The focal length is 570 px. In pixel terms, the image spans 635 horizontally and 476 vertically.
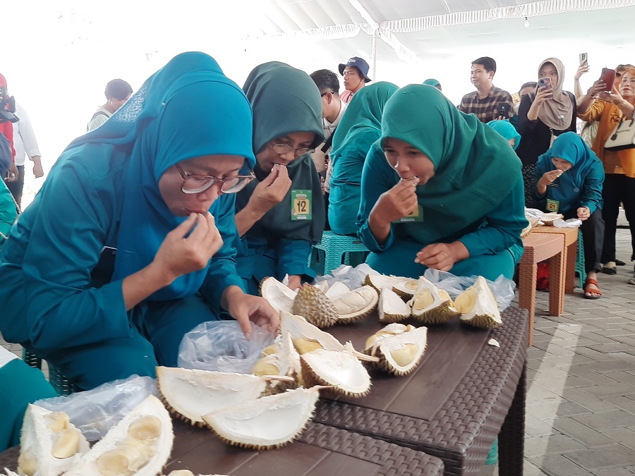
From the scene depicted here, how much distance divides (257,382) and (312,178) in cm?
147

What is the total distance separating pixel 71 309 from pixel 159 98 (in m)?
0.55

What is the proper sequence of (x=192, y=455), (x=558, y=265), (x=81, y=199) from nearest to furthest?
(x=192, y=455)
(x=81, y=199)
(x=558, y=265)

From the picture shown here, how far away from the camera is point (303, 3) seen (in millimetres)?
9021

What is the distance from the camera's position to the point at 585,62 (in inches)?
207

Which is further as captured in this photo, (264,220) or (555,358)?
(555,358)

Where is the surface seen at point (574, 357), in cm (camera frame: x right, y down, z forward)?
(135, 63, 310)

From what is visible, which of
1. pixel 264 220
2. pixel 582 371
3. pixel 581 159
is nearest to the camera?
pixel 264 220

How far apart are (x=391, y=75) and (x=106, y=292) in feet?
35.2

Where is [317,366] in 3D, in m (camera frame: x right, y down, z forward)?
(0.00, 0.22, 0.96)

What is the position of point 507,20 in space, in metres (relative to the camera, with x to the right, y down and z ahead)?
(2.64, -3.04, 8.15)

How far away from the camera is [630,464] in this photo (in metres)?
1.99

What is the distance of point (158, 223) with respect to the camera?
54.0 inches

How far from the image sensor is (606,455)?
6.69 feet

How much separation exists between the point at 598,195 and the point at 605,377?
2211 millimetres

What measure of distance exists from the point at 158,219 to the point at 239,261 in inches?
30.2

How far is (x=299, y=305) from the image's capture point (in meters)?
1.36

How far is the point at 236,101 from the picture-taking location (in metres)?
1.33

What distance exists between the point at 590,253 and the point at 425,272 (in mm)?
3393

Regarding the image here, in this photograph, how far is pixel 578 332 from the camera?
3582 millimetres

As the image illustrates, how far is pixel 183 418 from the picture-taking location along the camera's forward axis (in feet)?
2.82

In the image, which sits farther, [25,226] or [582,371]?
[582,371]
